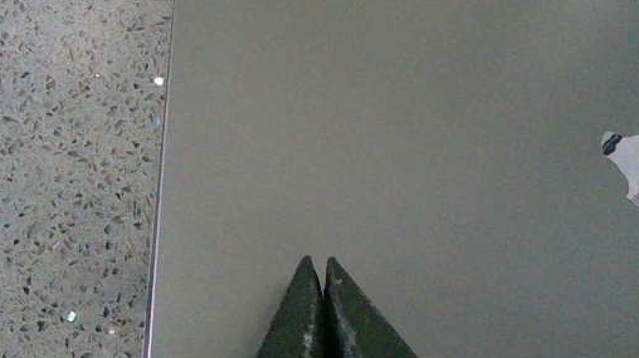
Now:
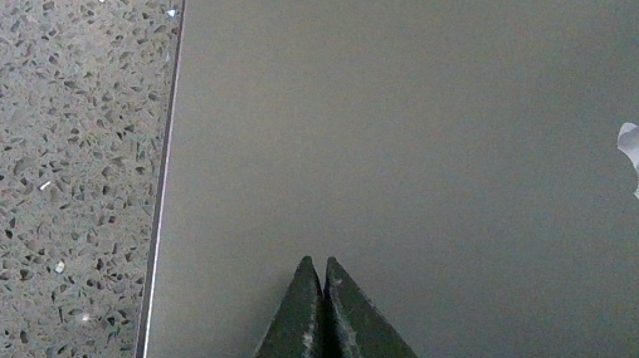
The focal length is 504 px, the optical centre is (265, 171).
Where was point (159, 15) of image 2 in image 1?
[148, 84]
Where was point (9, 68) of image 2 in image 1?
[19, 144]
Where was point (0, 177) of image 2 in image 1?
[16, 241]
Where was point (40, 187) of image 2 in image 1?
[51, 247]
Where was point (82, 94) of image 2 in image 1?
[83, 162]
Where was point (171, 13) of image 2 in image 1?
[159, 81]
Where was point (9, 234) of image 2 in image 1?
[26, 290]
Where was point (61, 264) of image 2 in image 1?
[72, 314]
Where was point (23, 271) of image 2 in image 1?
[39, 323]
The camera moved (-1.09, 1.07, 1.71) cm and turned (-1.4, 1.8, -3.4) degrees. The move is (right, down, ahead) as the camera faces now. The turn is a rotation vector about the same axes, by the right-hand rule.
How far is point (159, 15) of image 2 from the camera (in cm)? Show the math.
Match in image 1: (148, 84)
Lens distortion: small
Without the rotation = (148, 84) rotated by (1.4, -1.8, 3.4) degrees = (136, 63)
Parallax in y = 63 - 15 = 48 px
Pixels from centre = 63 - 171 = -108 px
Depth = (focal length · move down - pixels from centre · move ahead) / parallax = (504 · 1.07 - (-108) · 1.71) / 48 = (539.28 - (-184.68)) / 48 = 723.96 / 48 = 15.1 cm
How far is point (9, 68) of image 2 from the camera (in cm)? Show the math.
Match in image 1: (19, 144)
Lens distortion: small
Without the rotation = (19, 144) rotated by (1.4, -1.8, 3.4) degrees = (1, 116)
Parallax in y = 116 - 68 = 48 px
Pixels from centre = 116 - 171 = -55 px
Depth = (focal length · move down - pixels from centre · move ahead) / parallax = (504 · 1.07 - (-55) · 1.71) / 48 = (539.28 - (-94.05)) / 48 = 633.33 / 48 = 13.2 cm
